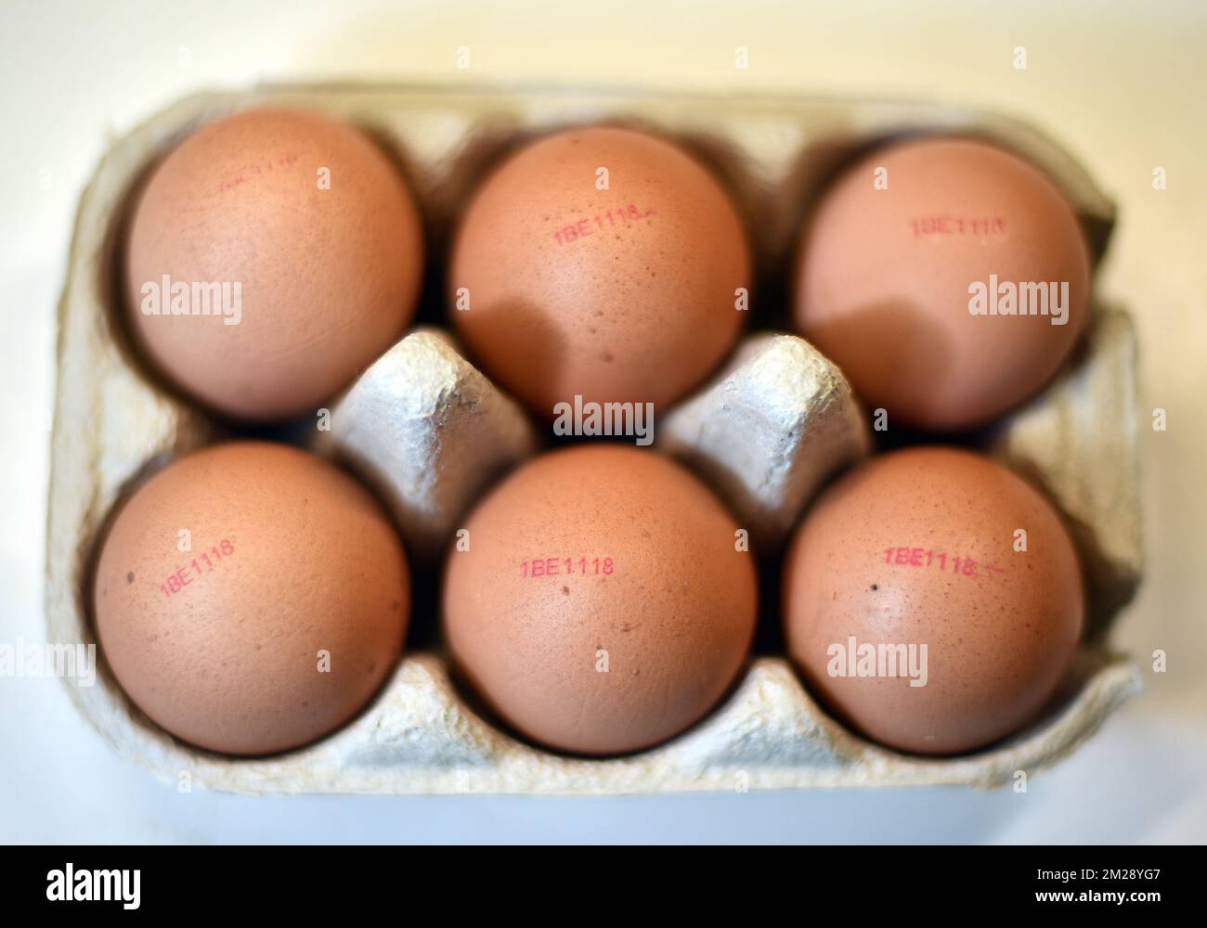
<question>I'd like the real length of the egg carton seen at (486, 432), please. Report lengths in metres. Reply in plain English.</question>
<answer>About 0.158 m.</answer>
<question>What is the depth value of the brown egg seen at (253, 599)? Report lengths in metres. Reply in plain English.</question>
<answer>Depth: 0.191 m.</answer>
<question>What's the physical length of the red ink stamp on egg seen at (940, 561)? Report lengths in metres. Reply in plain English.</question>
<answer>I make the red ink stamp on egg seen at (940, 561) about 0.016 m.</answer>
